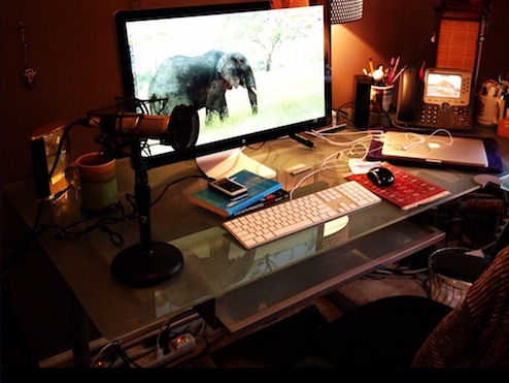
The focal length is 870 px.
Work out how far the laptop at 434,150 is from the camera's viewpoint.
Roughly 8.3 feet
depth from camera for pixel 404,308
Roughly 7.0 feet
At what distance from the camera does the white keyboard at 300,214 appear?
Roughly 7.0 feet
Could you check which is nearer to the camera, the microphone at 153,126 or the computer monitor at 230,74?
The microphone
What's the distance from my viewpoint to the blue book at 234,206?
Roughly 7.0 feet
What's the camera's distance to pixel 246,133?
Roughly 7.6 feet
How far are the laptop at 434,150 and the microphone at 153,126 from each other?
Roughly 3.2 feet
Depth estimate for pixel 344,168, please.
Roughly 7.9 feet
